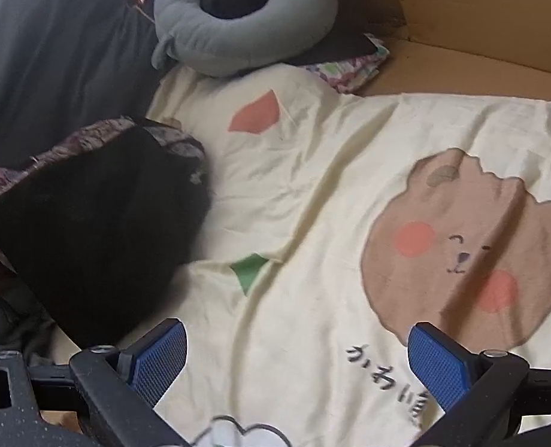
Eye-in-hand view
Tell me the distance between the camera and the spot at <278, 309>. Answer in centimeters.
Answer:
40.6
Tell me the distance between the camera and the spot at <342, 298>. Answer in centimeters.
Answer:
37.9
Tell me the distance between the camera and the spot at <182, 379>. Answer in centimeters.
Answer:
40.6
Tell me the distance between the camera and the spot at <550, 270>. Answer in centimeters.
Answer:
29.4
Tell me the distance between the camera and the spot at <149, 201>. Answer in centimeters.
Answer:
50.6
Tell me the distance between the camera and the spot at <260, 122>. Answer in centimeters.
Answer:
56.6
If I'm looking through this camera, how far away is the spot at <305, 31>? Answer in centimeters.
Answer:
59.3
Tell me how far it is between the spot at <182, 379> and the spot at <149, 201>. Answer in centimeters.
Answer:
20.9
